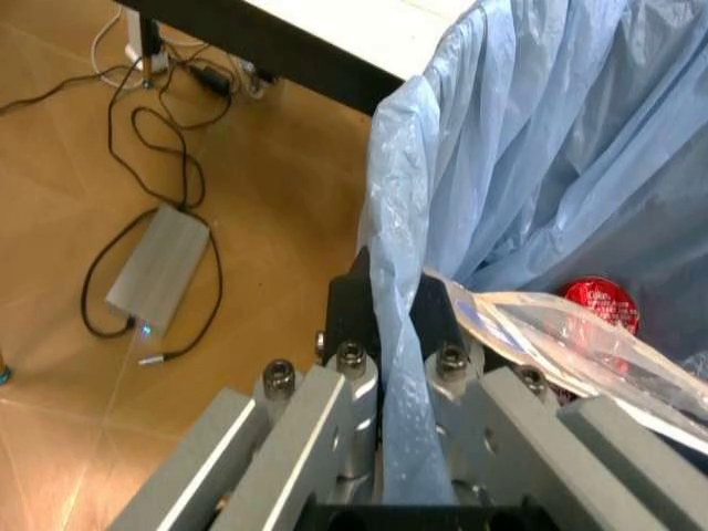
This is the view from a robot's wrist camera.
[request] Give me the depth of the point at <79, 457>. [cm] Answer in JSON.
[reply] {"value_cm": 71.1}
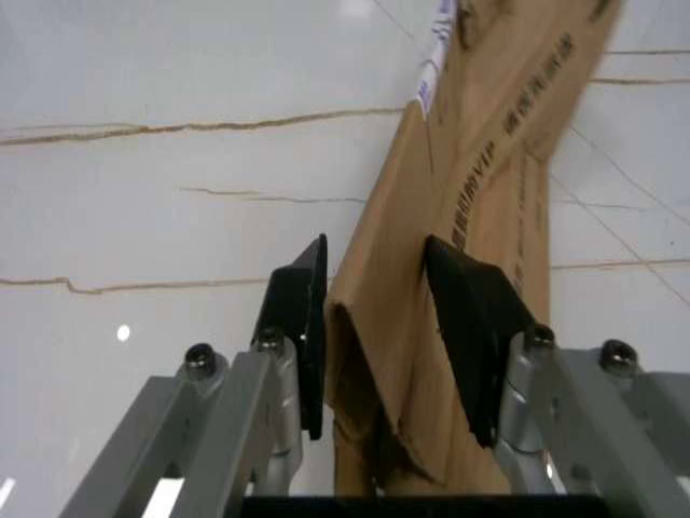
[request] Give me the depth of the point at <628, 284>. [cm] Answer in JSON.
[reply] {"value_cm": 17.8}
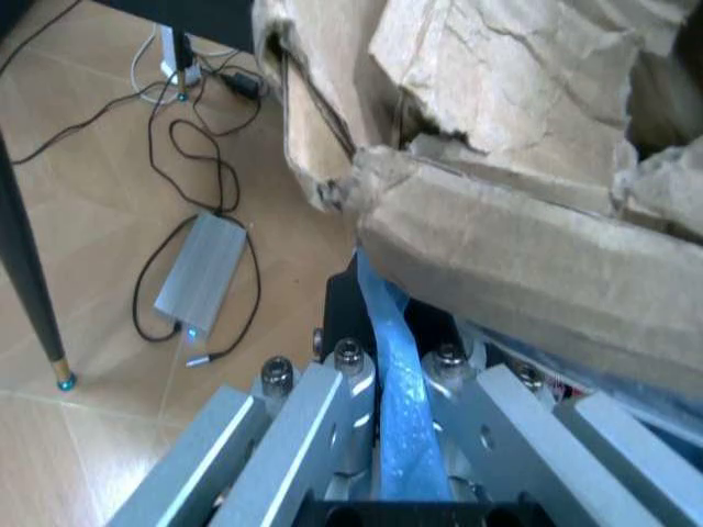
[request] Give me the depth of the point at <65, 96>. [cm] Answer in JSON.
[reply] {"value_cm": 105.1}
